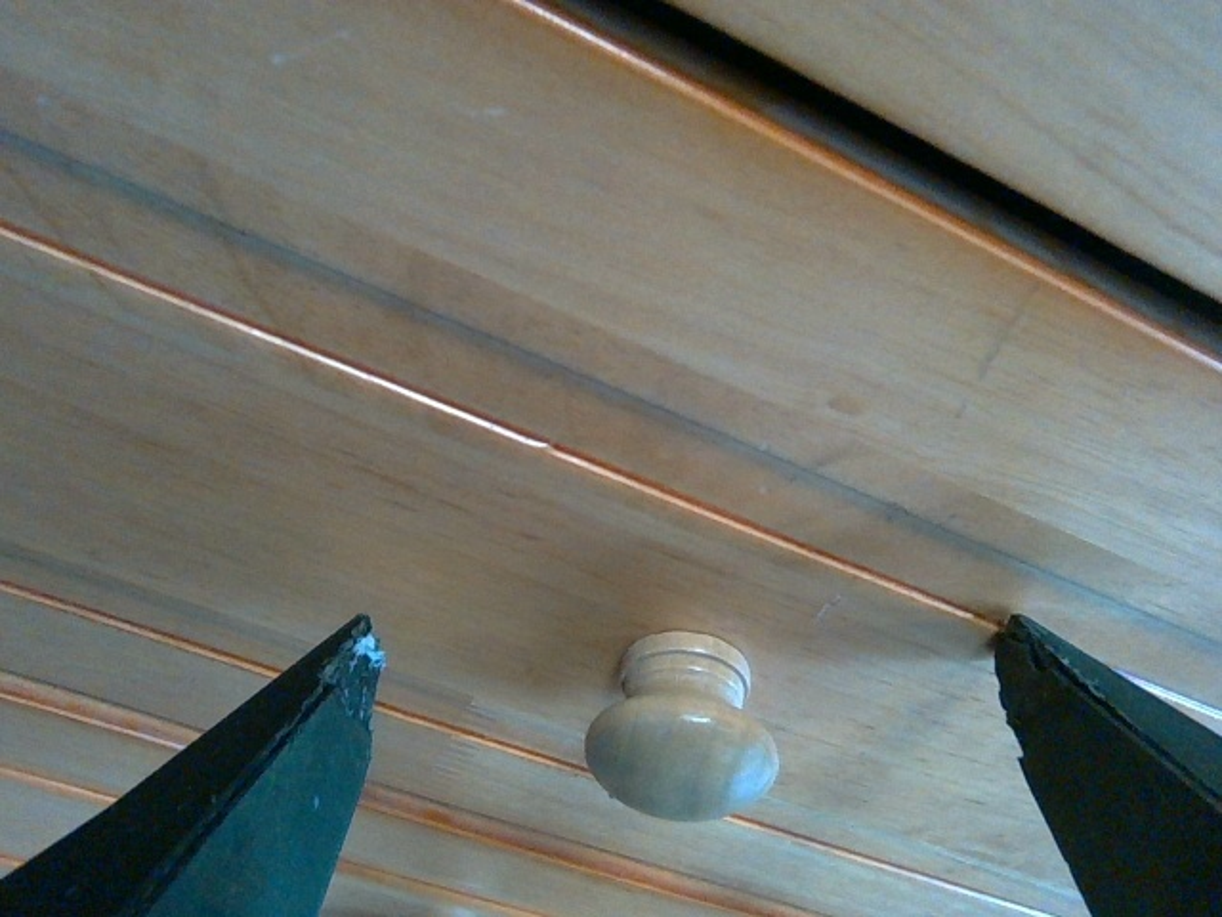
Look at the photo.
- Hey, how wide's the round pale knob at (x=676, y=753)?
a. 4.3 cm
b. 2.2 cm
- b. 2.2 cm
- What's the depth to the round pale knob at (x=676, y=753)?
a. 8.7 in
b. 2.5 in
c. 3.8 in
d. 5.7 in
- c. 3.8 in
